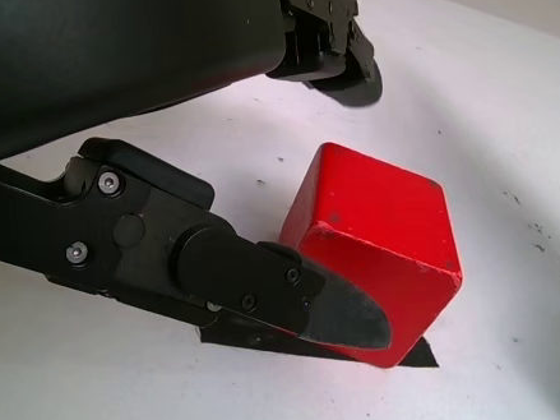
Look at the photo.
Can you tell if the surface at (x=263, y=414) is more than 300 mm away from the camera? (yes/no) No
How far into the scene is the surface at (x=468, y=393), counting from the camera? 169 mm
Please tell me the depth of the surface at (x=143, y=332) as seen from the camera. 135 mm
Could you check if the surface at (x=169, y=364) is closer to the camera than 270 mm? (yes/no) Yes
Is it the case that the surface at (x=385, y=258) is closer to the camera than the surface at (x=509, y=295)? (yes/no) Yes
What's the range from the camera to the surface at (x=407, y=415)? 154 mm
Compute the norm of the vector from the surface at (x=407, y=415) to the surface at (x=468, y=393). 28 mm
